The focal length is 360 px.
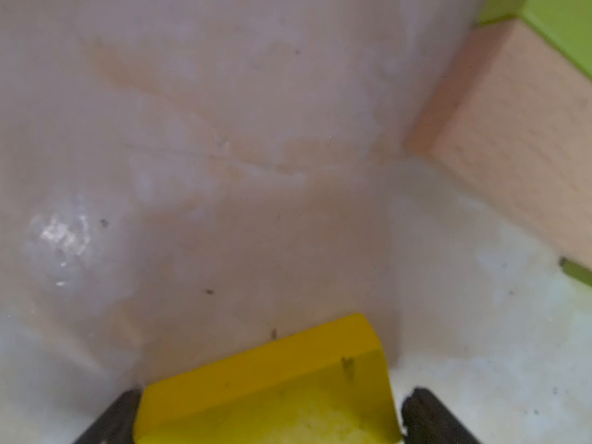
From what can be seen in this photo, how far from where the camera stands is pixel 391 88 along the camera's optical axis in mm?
85

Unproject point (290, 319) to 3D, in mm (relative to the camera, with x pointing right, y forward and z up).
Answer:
(-2, 98, -24)

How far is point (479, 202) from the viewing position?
0.319ft

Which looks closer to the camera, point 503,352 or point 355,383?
point 355,383

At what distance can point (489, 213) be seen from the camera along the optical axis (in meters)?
0.099

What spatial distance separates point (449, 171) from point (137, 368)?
0.088 m

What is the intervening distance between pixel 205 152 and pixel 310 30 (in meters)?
0.034

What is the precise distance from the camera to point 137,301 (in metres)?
0.089

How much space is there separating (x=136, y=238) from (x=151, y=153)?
0.019 m

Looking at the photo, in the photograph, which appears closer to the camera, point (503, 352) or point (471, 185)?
point (471, 185)

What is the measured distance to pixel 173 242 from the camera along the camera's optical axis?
0.282 feet

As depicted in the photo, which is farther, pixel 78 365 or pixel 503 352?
pixel 503 352

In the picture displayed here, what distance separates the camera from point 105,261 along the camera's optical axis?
84mm

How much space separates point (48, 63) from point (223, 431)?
0.277 ft

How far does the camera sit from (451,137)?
0.075 meters

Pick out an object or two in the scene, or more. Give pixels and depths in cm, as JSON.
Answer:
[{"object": "yellow block", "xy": [266, 422], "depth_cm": 8.7}]

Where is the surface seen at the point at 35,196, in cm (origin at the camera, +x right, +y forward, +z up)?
(-5.8, 7.7, 0.5)

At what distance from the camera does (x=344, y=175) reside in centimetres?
8.9
